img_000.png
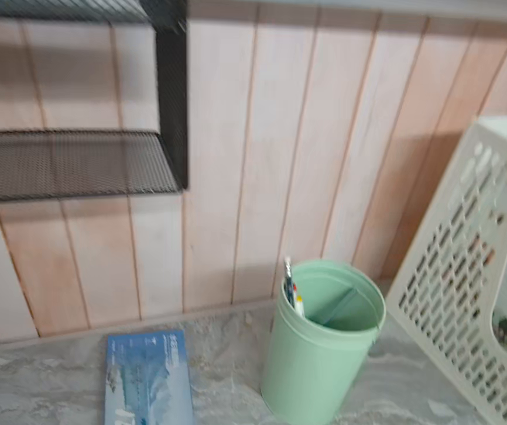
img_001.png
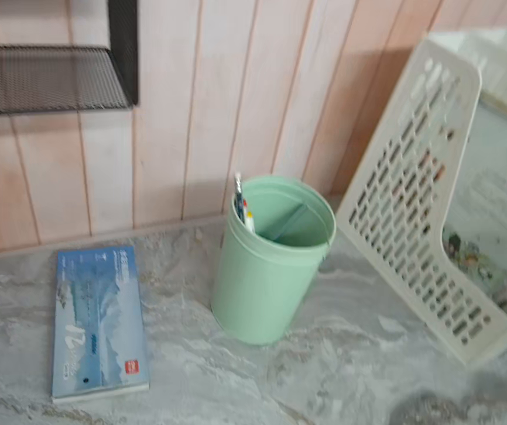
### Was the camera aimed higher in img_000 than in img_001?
yes

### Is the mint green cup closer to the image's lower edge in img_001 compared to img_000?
no

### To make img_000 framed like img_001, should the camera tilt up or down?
down

